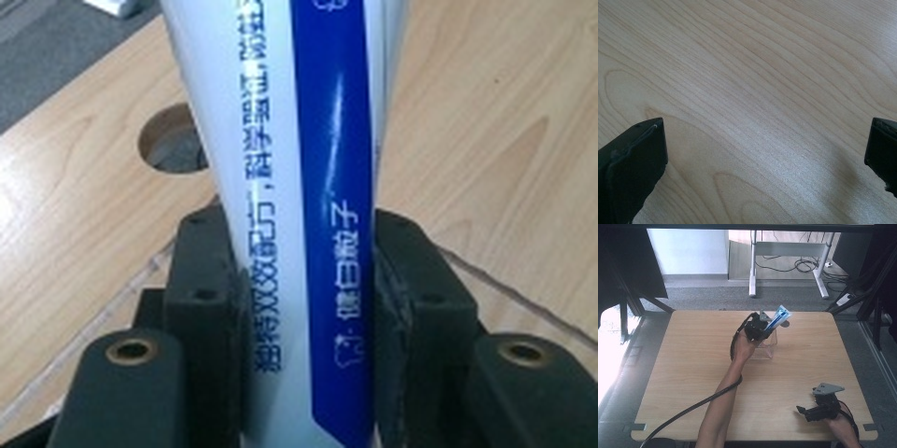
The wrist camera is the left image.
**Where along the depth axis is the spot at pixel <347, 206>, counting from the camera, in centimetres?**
9.1 centimetres or so.

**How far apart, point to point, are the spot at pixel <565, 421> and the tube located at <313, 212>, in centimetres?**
Roughly 4.2 centimetres.

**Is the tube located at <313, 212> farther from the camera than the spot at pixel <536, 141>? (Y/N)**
N

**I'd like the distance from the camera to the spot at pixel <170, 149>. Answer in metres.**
It's about 0.309 metres away.

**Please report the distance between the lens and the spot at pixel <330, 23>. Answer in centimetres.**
About 9.1 centimetres from the camera.

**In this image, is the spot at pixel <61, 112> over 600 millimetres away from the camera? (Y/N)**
N

